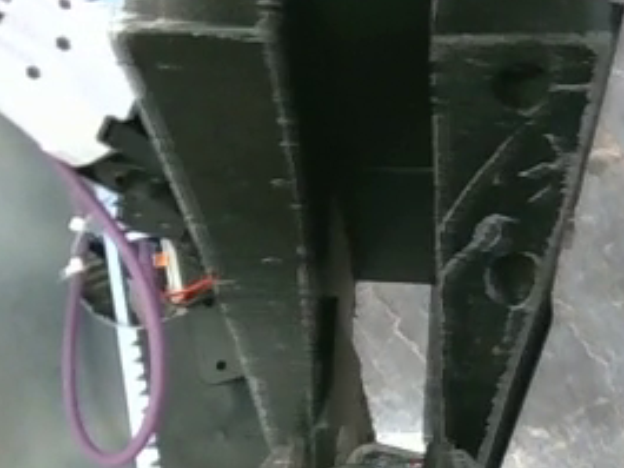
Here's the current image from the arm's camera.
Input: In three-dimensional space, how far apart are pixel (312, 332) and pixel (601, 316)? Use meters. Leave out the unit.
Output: 0.366
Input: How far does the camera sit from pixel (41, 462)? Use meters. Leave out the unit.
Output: 0.542
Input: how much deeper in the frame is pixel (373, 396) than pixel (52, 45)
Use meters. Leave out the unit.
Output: 0.090
